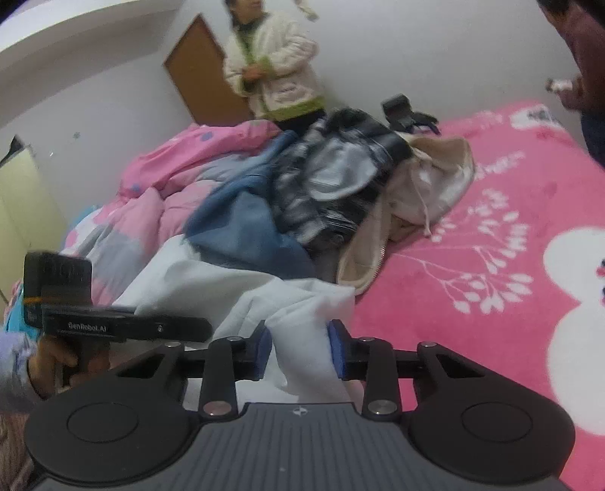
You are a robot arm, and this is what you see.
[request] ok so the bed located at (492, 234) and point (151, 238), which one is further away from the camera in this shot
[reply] point (151, 238)
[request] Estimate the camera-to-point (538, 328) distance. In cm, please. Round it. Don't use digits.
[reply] fourteen centimetres
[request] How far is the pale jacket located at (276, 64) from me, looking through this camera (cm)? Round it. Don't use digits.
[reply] one hundred two centimetres
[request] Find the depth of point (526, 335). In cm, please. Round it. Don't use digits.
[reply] fourteen centimetres
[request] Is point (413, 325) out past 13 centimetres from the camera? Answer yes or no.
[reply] yes
